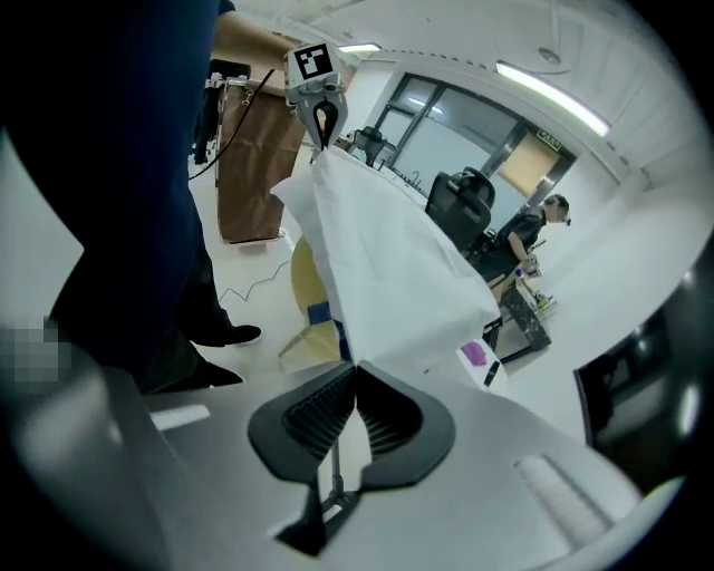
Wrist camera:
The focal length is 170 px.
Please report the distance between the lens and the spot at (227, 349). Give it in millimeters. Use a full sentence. Looking through the camera, the spot at (227, 349) is about 725 millimeters away.
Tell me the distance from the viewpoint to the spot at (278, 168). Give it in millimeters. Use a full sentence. The depth of the spot at (278, 168) is 747 millimeters.
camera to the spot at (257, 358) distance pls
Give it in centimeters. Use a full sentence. The distance between the lens and the spot at (257, 358) is 77.7 centimeters.
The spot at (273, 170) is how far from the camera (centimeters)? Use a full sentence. Looking through the camera, the spot at (273, 170) is about 73.7 centimeters away.
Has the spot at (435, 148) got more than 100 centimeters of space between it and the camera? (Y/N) Y
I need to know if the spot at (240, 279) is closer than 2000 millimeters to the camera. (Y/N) Y
